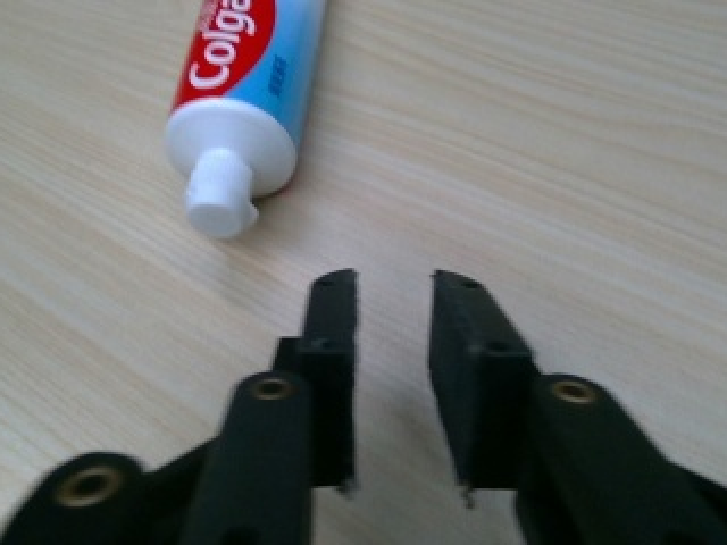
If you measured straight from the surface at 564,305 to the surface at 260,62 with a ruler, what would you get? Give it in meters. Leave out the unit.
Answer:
0.11
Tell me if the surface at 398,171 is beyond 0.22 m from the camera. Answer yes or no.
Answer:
no
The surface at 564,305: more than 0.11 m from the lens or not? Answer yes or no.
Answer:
yes
